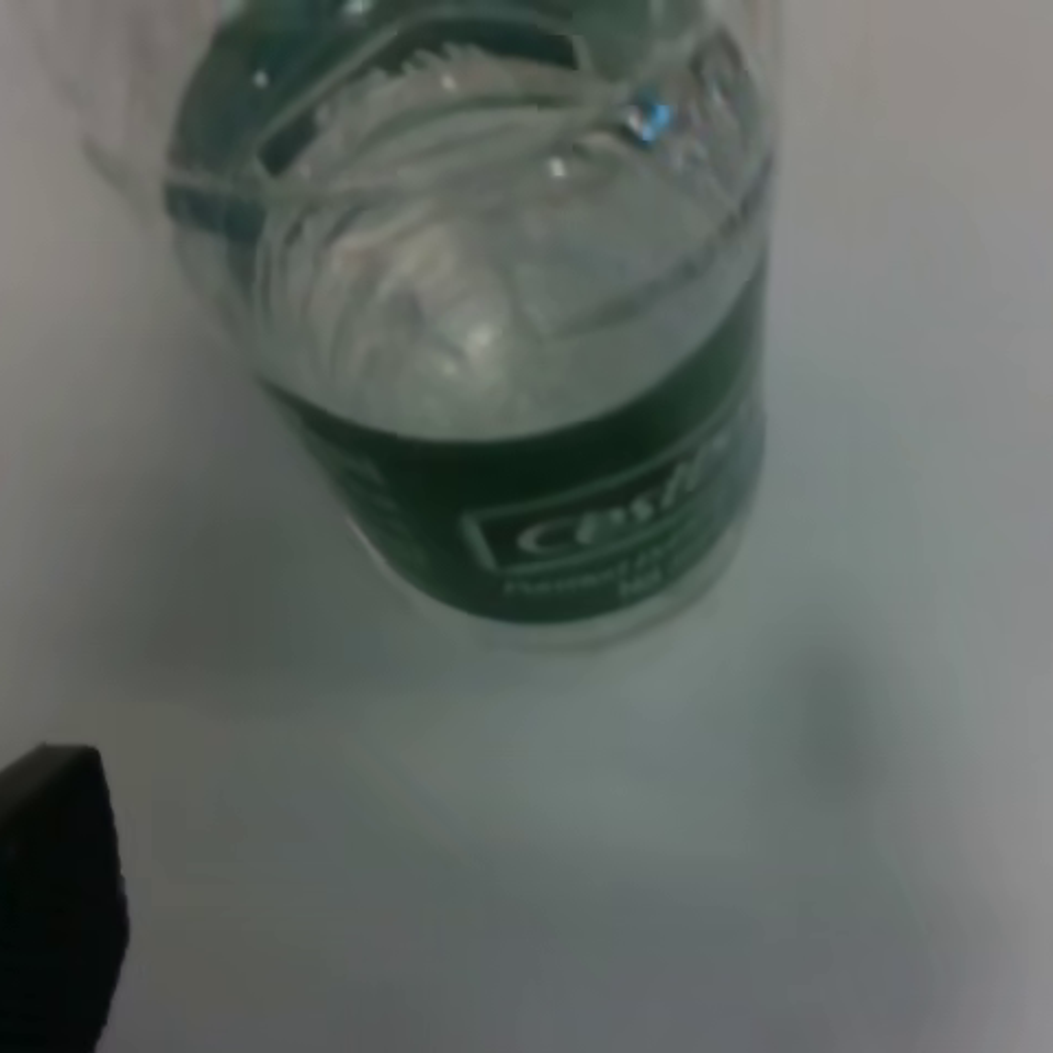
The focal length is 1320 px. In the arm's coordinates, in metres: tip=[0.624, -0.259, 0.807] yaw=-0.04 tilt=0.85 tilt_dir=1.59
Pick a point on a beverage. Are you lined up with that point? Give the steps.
Beverage: pixel (455, 262)
Where the gripper would land if lowered straight down: (669, 970)
Gap right in the picture: about -0.030 m
Gap up in the picture: about 0.099 m
Picture right, in the arm's axes = (cos(yaw), sin(yaw)) = (cos(-0.04), sin(-0.04)) = (0.999, -0.040)
Picture up, in the arm's axes = (-sin(yaw), cos(yaw)) = (0.040, 0.999)
Move = gap right * picture right + gap up * picture up = -0.030 * (0.999, -0.040) + 0.099 * (0.040, 0.999) = (-0.026, 0.100) m
New position = tip + move = (0.624, -0.259) + (-0.026, 0.100) = (0.598, -0.159) m
Length of the move = sqrt((-0.026)^2 + 0.100^2) = 0.103 m
Lined up (within 0.02 m)? 0.103 >= 0.02, so no
